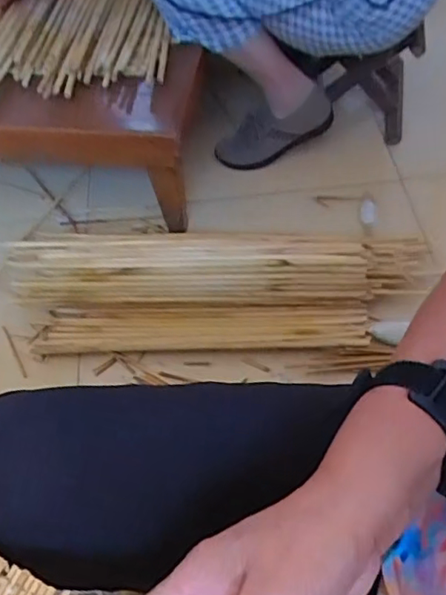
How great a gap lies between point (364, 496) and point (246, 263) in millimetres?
629

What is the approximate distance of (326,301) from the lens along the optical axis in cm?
90.3

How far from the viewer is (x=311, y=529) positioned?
0.252 m

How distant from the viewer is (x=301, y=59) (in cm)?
111.5

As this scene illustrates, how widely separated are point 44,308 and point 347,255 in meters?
0.503

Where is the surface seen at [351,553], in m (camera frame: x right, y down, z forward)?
(0.056, 0.111, 0.248)

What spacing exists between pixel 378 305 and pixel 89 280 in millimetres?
459

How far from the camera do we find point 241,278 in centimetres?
88.7

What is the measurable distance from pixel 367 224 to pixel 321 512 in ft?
2.839

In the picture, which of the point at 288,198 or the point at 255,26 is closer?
the point at 255,26

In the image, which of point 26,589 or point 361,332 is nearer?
point 26,589

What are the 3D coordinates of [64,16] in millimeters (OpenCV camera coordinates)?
(-255, -449, 893)

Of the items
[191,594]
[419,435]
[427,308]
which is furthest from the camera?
[427,308]

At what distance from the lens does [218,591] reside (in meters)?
0.254

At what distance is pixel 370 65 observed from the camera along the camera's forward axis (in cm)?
120.1

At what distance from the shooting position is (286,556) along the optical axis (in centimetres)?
24.6

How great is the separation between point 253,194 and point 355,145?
0.269m

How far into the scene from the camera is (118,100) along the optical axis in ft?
3.008

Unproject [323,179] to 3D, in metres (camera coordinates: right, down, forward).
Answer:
(0.198, -0.231, 1.113)

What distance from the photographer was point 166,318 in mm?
912

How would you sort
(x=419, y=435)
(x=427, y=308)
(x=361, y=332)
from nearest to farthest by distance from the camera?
1. (x=419, y=435)
2. (x=427, y=308)
3. (x=361, y=332)

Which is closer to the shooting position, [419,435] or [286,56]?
[419,435]

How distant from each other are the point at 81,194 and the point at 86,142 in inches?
11.70
